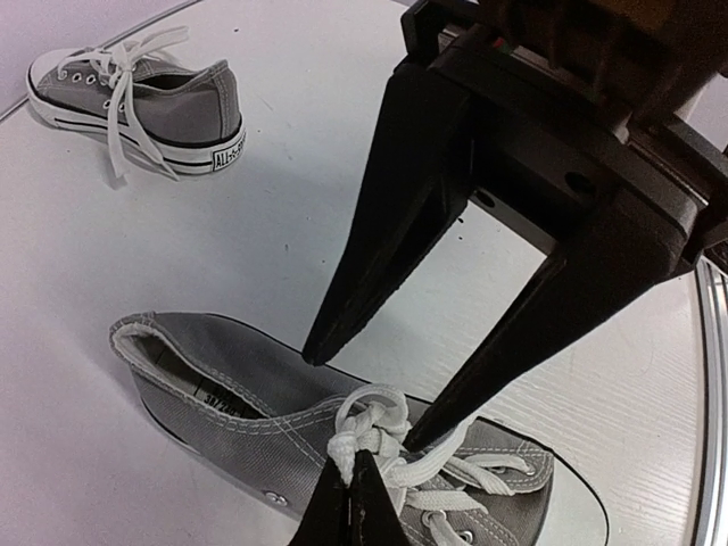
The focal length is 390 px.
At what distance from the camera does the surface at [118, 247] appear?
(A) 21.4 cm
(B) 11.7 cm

(A)

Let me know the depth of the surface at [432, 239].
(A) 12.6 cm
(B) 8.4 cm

(A)

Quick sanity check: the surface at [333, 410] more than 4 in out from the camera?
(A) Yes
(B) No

(A)

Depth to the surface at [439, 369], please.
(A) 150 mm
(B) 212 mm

(B)

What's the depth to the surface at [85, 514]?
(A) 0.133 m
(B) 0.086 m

(A)

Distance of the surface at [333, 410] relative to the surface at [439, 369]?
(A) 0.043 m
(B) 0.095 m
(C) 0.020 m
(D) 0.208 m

(B)

